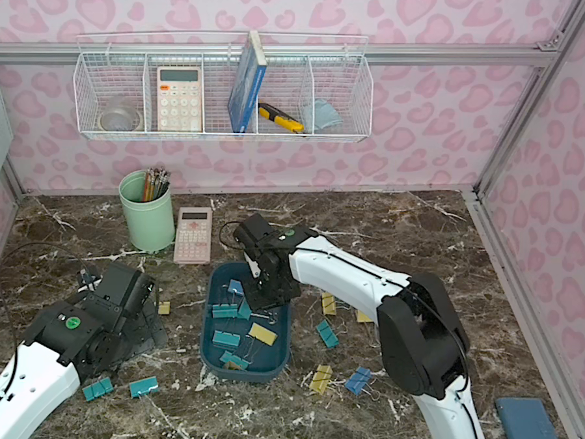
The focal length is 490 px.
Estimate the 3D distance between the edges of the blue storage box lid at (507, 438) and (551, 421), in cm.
9.3
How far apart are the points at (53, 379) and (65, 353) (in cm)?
3.0
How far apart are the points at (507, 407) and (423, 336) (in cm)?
44.0
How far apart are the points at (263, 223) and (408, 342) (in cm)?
33.7
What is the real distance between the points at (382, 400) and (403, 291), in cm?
38.6
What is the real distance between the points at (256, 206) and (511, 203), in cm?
61.2
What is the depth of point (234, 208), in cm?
120.3
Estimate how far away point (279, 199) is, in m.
1.22
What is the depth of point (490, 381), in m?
0.91
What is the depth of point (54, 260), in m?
1.11
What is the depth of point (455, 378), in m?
0.60
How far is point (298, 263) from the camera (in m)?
0.71
